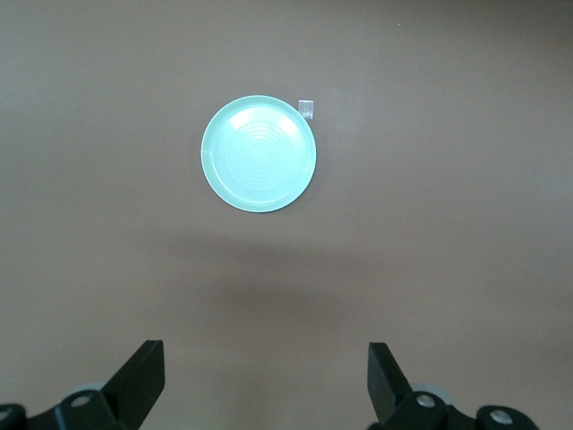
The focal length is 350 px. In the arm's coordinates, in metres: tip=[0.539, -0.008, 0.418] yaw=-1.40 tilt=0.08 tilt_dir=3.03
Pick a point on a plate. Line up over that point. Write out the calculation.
Plate: at (257, 147)
Going straight down, the gripper lands at: (289, 214)
Error right in the picture ~ -0.050 m
Error up in the picture ~ 0.111 m
Picture right, in the arm's axes = (cos(yaw), sin(yaw)) = (cos(-1.40), sin(-1.40)) = (0.170, -0.985)
Picture up, in the arm's axes = (-sin(yaw), cos(yaw)) = (0.985, 0.170)
Move = error right * picture right + error up * picture up = -0.050 * (0.170, -0.985) + 0.111 * (0.985, 0.170) = (0.101, 0.068) m
New position = tip + move = (0.539, -0.008) + (0.101, 0.068) = (0.640, 0.060) m
Length of the move = sqrt(0.101**2 + 0.068**2) = 0.122 m
Lined up before the move (within 0.02 m)? 0.122 >= 0.02, so no
